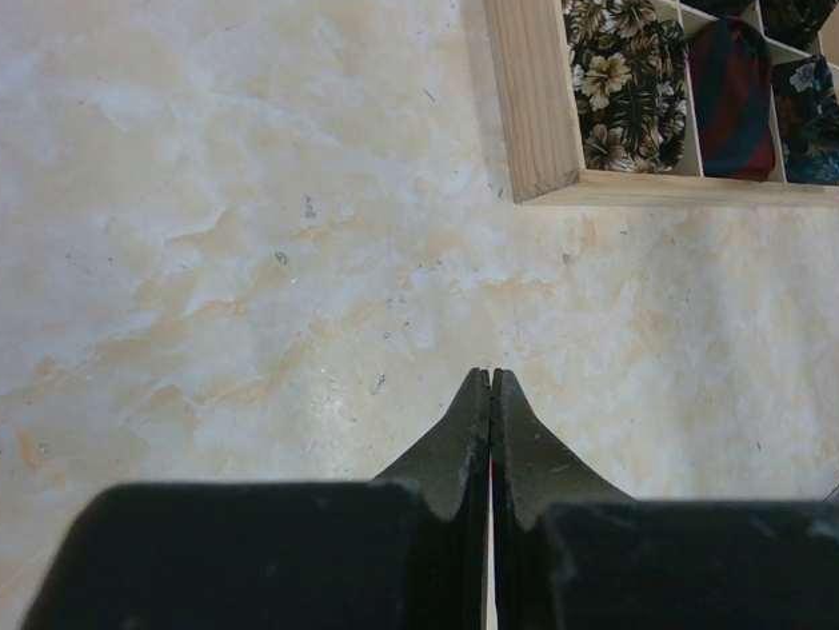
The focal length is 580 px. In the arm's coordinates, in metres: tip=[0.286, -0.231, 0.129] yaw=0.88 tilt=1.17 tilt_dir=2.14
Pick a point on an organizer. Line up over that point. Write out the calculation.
Organizer: at (554, 179)
Where the gripper would land: (326, 399)
Error right in the picture ≈ 0.100 m
Error up in the picture ≈ 0.113 m
Picture right, in the arm's axes = (cos(yaw), sin(yaw)) = (cos(0.88), sin(0.88)) = (0.637, 0.771)
Picture up, in the arm's axes = (-sin(yaw), cos(yaw)) = (-0.771, 0.637)
Move = error right × picture right + error up × picture up = 0.100 × (0.637, 0.771) + 0.113 × (-0.771, 0.637) = (-0.023, 0.149) m
New position = tip + move = (0.286, -0.231) + (-0.023, 0.149) = (0.263, -0.082) m
Length of the move = √((-0.023)² + 0.149²) = 0.151 m
Lined up before the move (within 0.02 m)? 0.151 ≥ 0.02, so no
